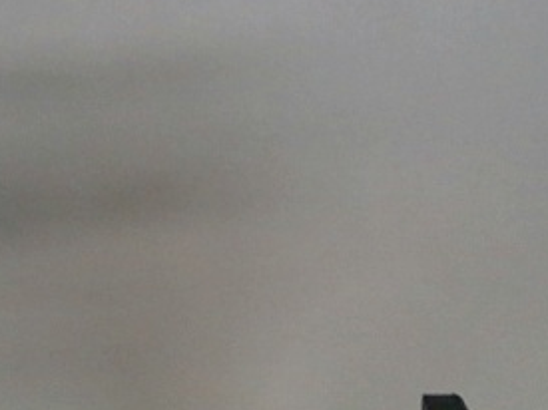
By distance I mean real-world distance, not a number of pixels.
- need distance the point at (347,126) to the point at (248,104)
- Best guess: 3.3 inches.
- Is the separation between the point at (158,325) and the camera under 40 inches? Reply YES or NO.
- YES
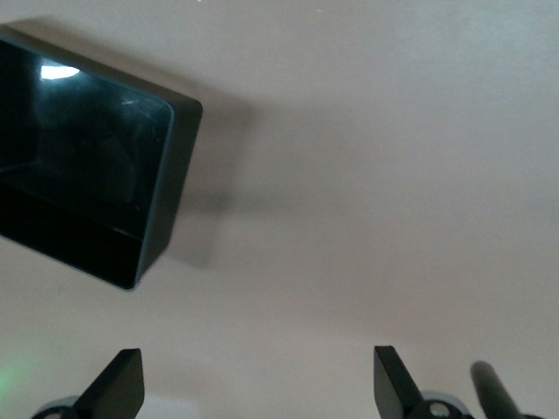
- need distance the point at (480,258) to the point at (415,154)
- Best guess: 6.1 inches.
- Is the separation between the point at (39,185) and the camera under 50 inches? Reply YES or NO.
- YES
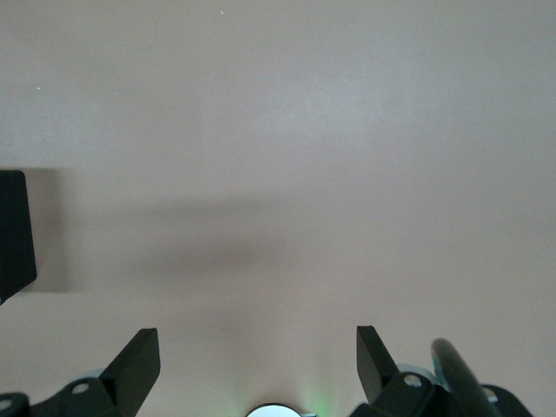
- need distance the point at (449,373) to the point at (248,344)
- Best guess: 23.4 inches.
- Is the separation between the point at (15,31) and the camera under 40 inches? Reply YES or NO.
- YES
